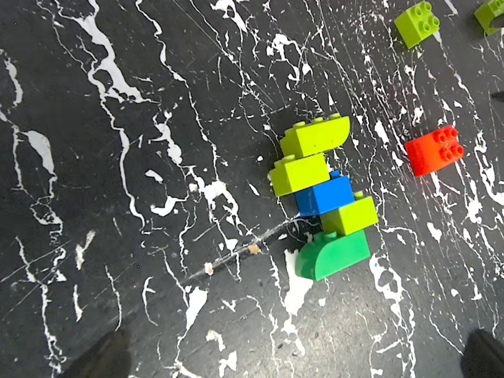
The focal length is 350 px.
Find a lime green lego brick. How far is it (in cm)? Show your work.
Position in the image: (312, 139)
Edges: (281, 144), (350, 127)
Size in pixels = √((350 − 281)² + (144 − 127)²) = 71 px
True size ≈ 5.2 cm
Depth = focal length × true size ÷ size in pixels = 350 × 5.2 ÷ 71 = 25.6 cm
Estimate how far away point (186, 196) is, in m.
0.230
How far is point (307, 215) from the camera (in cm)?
25.5
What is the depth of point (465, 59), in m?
0.381
